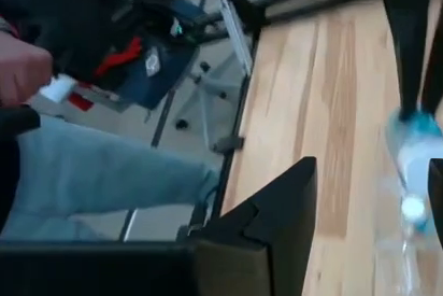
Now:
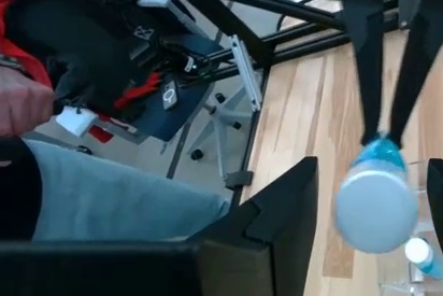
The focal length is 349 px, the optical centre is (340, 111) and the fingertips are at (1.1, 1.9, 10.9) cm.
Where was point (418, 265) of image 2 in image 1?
[413, 222]
